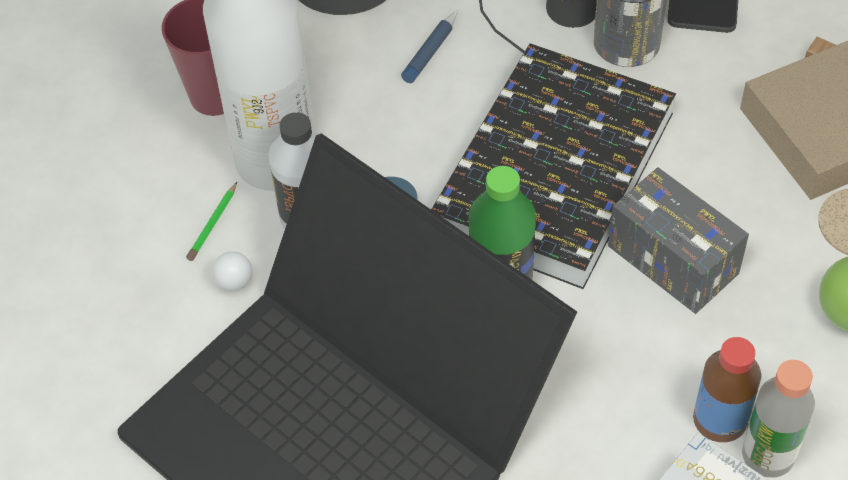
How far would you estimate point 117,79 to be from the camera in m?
1.738

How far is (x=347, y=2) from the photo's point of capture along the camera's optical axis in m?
1.761

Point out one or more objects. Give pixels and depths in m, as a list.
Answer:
- laptop (362, 350): 1.502 m
- box (677, 239): 1.510 m

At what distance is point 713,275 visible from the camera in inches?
59.42

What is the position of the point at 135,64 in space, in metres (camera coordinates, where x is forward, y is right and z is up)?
(1.750, -0.319, 0.194)

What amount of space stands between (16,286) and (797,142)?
2.631 feet

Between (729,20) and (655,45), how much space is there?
0.333 feet

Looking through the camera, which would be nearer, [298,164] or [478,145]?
[298,164]

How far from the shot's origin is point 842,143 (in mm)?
1602

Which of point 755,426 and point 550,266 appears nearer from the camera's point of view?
point 755,426

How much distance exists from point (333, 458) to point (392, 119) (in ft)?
1.352

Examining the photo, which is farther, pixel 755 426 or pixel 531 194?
pixel 531 194

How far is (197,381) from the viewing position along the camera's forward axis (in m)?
1.504

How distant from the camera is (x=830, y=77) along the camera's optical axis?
1651mm

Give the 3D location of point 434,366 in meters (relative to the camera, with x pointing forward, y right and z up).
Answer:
(1.454, 0.010, -0.116)

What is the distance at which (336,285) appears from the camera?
4.921 feet

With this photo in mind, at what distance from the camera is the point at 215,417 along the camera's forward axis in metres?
1.482

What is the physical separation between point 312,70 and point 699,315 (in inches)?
20.01
